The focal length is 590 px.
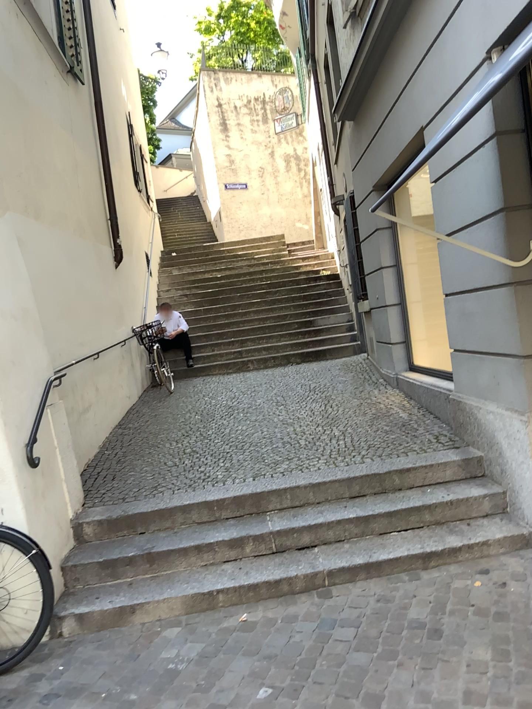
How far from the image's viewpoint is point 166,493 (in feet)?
13.0

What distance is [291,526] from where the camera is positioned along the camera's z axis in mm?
3568

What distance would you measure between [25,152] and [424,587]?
4.07 m

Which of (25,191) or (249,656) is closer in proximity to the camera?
(249,656)

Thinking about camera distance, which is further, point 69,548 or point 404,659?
point 69,548

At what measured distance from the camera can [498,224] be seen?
3.32 metres

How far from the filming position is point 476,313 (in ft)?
11.9

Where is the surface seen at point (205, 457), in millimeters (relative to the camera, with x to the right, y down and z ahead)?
(-492, 829, 4684)

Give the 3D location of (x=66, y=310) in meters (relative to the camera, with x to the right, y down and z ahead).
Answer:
(-1.65, -0.35, 4.86)

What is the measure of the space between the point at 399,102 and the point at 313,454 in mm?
2807

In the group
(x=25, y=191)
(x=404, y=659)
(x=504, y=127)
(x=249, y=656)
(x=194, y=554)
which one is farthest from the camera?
(x=25, y=191)

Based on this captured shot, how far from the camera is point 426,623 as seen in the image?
272 cm

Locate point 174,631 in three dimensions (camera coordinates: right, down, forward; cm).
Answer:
(-46, 140, 296)

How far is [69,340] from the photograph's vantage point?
188 inches

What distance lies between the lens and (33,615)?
311 cm

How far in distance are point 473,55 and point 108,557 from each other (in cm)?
348

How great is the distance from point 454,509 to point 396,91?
10.6 ft

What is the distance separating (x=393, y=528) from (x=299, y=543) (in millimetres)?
576

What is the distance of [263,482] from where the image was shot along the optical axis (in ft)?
12.9

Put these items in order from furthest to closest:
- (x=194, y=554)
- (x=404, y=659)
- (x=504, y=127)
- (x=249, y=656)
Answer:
(x=194, y=554)
(x=504, y=127)
(x=249, y=656)
(x=404, y=659)

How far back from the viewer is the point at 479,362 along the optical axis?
3756mm

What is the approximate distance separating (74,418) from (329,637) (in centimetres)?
261

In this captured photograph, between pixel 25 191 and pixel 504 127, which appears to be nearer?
pixel 504 127
